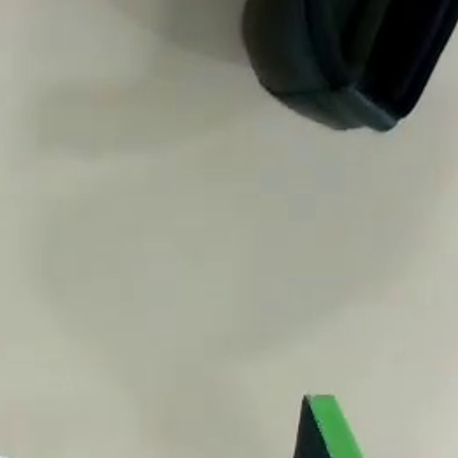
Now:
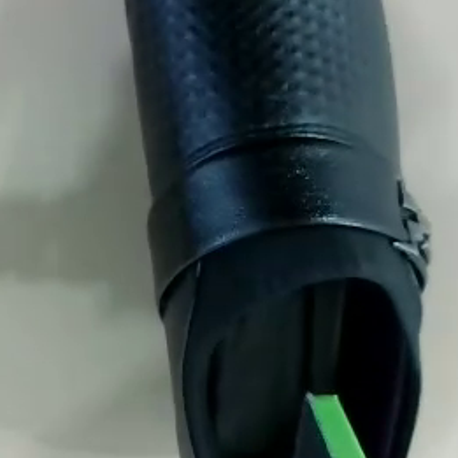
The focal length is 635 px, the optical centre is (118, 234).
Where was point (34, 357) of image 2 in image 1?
out of view
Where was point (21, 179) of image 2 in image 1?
out of view
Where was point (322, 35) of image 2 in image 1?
out of view
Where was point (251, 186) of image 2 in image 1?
out of view
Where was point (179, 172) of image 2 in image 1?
out of view
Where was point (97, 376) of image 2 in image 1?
out of view
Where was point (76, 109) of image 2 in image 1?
out of view
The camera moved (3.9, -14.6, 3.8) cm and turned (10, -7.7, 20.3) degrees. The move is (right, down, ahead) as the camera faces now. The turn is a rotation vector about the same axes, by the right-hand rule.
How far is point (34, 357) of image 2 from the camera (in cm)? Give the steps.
Match in image 1: out of view, so can't triangulate
Depth ~ 24.5 cm
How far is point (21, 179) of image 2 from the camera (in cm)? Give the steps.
Match in image 1: out of view, so can't triangulate
Depth ~ 22.4 cm
